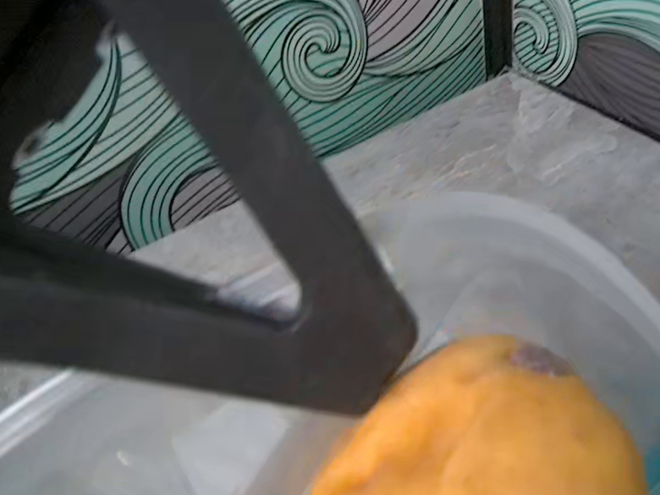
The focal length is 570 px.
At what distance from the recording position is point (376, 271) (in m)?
0.08

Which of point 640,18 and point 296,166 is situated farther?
point 640,18

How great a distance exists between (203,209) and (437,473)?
688 millimetres

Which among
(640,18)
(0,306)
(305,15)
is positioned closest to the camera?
(0,306)

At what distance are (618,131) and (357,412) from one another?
2.130ft

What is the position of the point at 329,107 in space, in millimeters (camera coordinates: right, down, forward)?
(8, -166, 754)

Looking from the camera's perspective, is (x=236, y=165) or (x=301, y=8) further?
(x=301, y=8)

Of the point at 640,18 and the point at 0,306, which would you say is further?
the point at 640,18

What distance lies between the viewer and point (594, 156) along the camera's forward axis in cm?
60.0

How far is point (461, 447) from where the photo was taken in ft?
0.22

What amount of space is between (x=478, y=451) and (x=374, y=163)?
62.2cm

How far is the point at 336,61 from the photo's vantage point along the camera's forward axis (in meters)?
0.73

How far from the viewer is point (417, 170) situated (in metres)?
0.65

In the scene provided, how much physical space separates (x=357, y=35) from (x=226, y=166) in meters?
0.70

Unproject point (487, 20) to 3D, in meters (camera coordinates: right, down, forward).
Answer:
(0.227, -0.297, 0.791)

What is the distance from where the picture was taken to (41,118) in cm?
8.8

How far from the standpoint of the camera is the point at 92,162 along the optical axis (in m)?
0.66

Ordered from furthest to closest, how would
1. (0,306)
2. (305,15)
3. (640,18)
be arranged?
(305,15) > (640,18) > (0,306)

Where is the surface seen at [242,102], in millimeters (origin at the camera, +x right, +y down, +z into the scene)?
(-9, -15, 67)

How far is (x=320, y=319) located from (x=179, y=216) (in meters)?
0.67

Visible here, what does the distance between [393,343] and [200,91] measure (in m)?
0.04

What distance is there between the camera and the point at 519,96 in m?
0.72

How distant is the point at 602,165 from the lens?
58.6 centimetres
